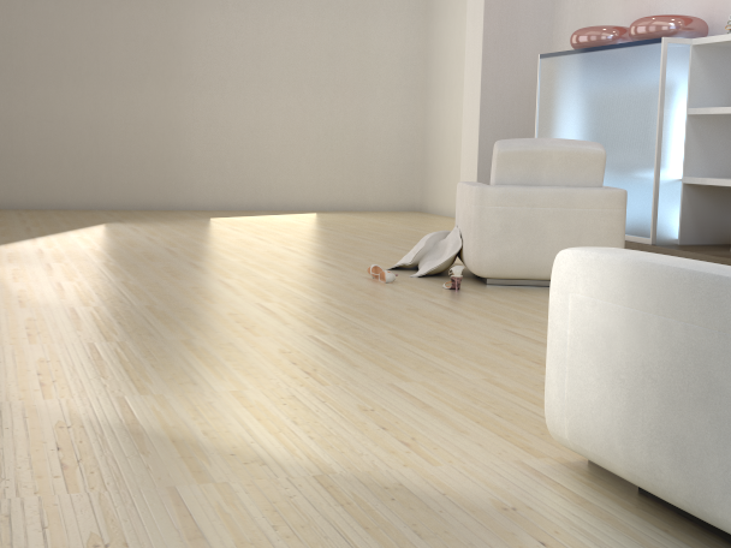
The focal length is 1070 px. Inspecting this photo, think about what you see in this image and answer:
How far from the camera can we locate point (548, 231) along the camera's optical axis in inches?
240

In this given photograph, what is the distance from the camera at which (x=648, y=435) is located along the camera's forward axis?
232 centimetres

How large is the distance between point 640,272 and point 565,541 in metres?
0.60

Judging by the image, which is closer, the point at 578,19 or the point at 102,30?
the point at 578,19

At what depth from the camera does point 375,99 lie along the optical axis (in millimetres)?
12512

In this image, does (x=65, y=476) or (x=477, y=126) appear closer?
(x=65, y=476)

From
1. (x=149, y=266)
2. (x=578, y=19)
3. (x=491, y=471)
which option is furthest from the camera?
(x=578, y=19)

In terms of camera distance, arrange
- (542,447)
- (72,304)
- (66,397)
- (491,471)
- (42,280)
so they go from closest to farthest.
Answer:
(491,471) → (542,447) → (66,397) → (72,304) → (42,280)

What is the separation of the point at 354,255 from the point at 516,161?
6.09 ft

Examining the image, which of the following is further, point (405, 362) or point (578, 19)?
point (578, 19)

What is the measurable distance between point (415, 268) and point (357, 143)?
229 inches

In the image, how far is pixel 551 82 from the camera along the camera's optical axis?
28.1ft

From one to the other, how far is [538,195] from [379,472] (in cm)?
369

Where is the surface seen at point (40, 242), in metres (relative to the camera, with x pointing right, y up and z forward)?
(-2.45, 0.24, 7.92)

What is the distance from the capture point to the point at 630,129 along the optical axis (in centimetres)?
755

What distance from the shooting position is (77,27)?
1124 centimetres

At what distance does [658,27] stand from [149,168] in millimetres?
6148

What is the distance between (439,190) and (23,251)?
6027mm

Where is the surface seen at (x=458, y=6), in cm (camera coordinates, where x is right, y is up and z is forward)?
(102, 294, 1173)

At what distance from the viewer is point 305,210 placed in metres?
12.4

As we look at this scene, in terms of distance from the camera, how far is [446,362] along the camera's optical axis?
4.00 metres

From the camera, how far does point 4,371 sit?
3.58 meters

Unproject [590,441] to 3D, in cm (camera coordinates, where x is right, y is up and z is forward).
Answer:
(53, -40, 255)
